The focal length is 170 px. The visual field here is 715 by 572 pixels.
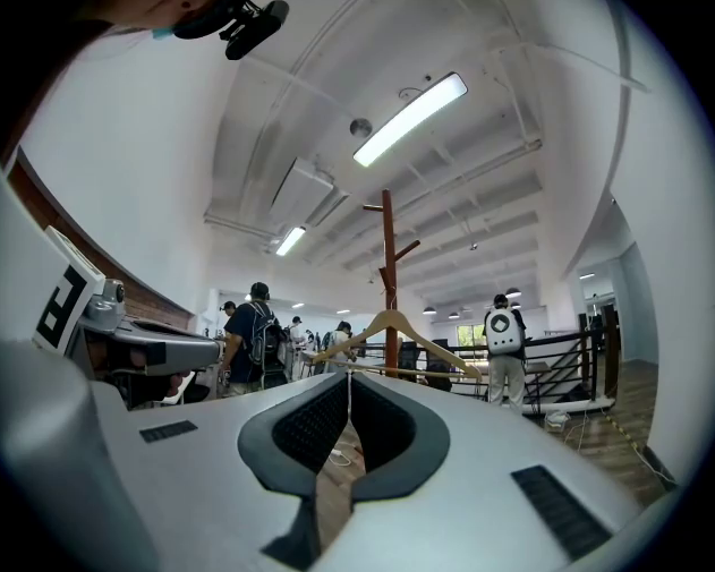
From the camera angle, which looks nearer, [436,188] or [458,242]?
[436,188]

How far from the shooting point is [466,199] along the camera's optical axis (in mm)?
2770

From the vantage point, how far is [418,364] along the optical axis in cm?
269.6

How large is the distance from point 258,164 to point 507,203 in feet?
14.047

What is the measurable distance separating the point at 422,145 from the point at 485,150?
928 millimetres

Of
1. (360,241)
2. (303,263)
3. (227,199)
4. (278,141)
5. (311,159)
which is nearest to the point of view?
(278,141)

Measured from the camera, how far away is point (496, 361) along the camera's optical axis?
4.181 feet

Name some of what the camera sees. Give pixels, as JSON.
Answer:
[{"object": "hanger", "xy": [413, 334]}]

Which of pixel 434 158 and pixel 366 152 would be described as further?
pixel 434 158

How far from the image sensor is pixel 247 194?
2.144 m

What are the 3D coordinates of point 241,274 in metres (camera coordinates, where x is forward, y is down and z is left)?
(3.509, -0.263, 2.671)

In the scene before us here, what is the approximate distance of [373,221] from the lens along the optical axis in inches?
126.18

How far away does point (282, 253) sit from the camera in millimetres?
3123

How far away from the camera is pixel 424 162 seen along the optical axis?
2.021 meters

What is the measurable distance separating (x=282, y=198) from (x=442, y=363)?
317.9cm

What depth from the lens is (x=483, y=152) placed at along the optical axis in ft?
5.521

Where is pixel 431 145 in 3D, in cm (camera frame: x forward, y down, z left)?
(175.9, -182.9, -96.2)

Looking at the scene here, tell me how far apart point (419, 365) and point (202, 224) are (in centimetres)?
419.5
